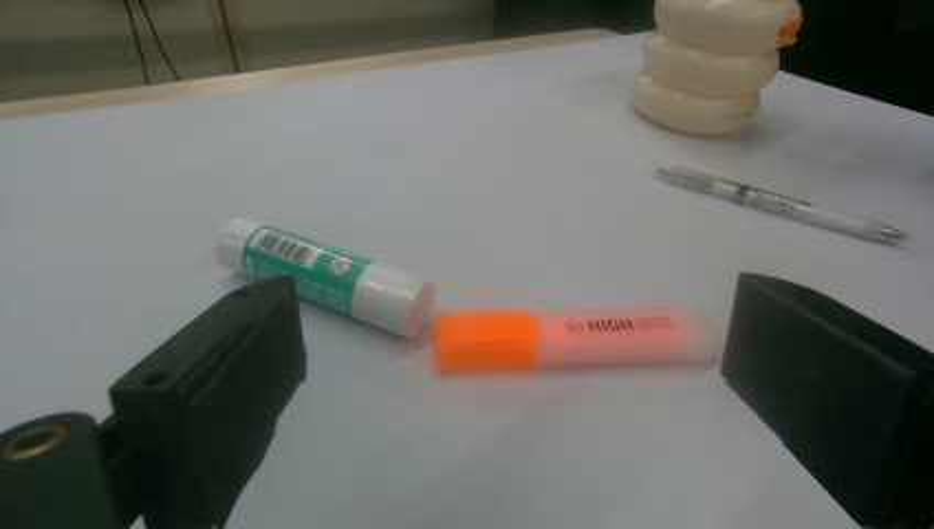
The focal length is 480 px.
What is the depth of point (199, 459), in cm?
6.0
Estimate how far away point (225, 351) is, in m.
0.07
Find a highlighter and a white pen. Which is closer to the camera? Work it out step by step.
Highlighter: pixel (487, 340), depth ≈ 18.5 cm
White pen: pixel (688, 179), depth ≈ 31.5 cm
Comparison: 18.5 < 31.5
Closer to the camera: highlighter
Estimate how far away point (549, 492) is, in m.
0.15
